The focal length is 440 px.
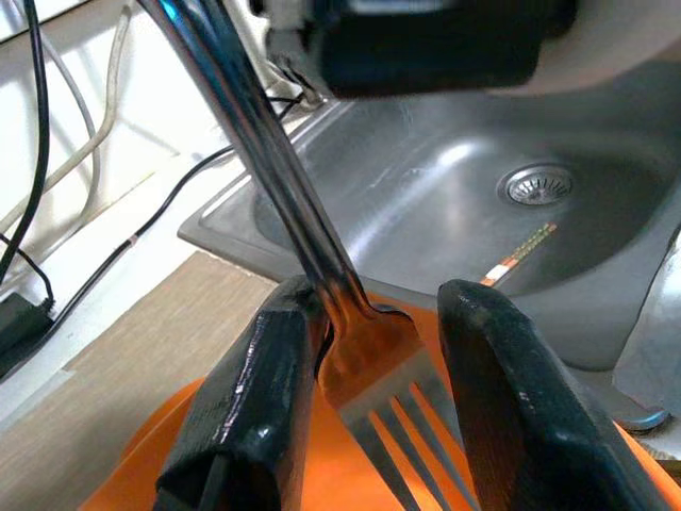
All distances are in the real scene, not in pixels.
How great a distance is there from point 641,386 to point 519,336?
16.1cm

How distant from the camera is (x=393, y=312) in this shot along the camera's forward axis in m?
0.104

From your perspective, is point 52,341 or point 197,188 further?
point 197,188

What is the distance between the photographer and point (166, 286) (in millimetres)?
381

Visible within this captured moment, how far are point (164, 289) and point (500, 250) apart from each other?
0.389 metres

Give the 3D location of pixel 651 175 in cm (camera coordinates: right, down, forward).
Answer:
(37.0, -10.3, 51.6)

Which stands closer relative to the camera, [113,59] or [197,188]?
[113,59]

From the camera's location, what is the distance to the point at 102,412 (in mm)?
294

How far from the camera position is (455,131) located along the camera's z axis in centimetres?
67.3

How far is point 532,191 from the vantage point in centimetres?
59.6

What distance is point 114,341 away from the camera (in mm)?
350

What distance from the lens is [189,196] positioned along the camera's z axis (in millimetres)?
496

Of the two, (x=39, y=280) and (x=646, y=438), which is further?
(x=39, y=280)

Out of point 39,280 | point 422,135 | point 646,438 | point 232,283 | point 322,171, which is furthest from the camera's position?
point 422,135

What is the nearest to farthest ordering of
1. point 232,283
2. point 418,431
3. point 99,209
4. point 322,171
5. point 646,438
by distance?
point 418,431
point 646,438
point 232,283
point 99,209
point 322,171

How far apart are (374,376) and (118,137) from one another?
18.07 inches

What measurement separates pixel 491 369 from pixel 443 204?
58.0 centimetres

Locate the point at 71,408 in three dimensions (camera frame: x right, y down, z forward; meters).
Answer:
(-0.200, 0.108, 0.309)

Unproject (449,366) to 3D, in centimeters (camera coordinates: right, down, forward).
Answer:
(2.2, 2.3, 9.2)

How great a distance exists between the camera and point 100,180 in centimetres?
45.2

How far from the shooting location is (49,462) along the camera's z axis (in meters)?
0.278

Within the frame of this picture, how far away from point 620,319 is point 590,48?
0.192 meters
